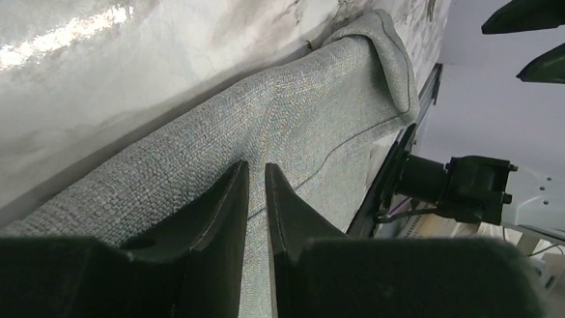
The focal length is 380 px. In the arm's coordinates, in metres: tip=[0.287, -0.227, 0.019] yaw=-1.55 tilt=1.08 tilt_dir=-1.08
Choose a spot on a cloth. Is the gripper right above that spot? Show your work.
Cloth: pixel (310, 114)
Where the gripper would land: (248, 170)
Error right in the picture ≈ 0.050 m
Error up in the picture ≈ 0.005 m
Picture right, in the arm's axes = (cos(yaw), sin(yaw)) = (cos(-1.55), sin(-1.55)) = (0.021, -1.000)
Picture up, in the arm's axes = (-sin(yaw), cos(yaw)) = (1.000, 0.021)
Move = error right * picture right + error up * picture up = 0.050 * (0.021, -1.000) + 0.005 * (1.000, 0.021) = (0.006, -0.050) m
New position = tip + move = (0.287, -0.227) + (0.006, -0.050) = (0.293, -0.277) m
Distance to move = sqrt(0.006^2 + (-0.050)^2) = 0.050 m
Lined up (within 0.02 m)? 0.050 >= 0.02, so no
